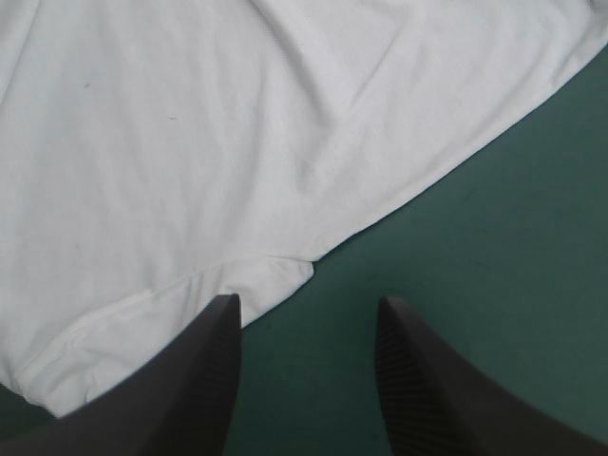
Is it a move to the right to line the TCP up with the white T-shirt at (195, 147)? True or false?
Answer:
False.
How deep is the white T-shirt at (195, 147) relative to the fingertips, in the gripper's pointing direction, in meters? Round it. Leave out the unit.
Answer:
0.23
